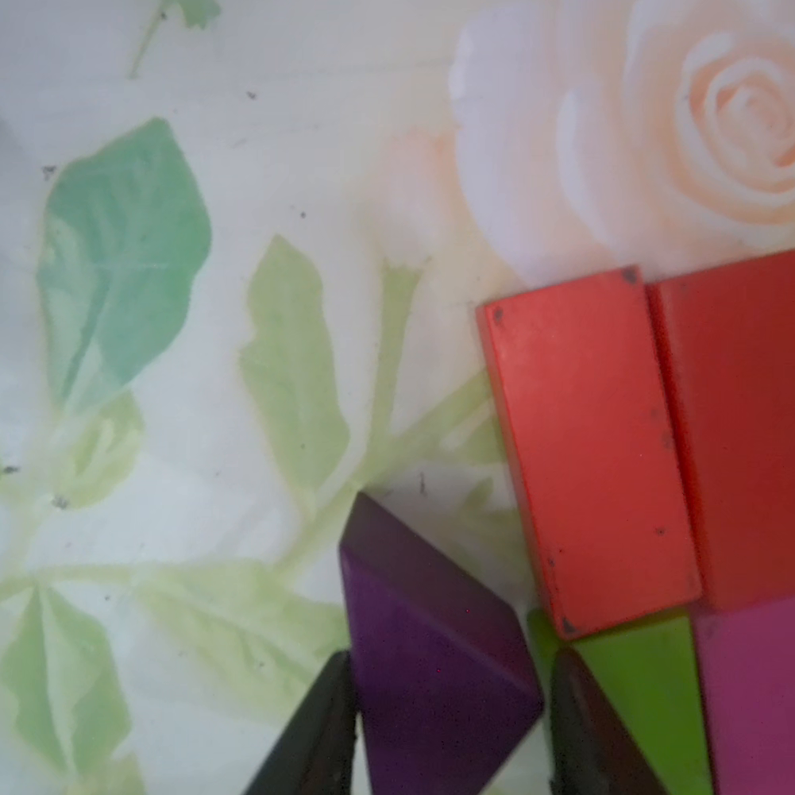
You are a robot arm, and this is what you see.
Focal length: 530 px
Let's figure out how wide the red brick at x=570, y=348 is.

3.0 cm.

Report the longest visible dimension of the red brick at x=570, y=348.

6.0 cm.

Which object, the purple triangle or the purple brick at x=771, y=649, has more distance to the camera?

The purple brick.

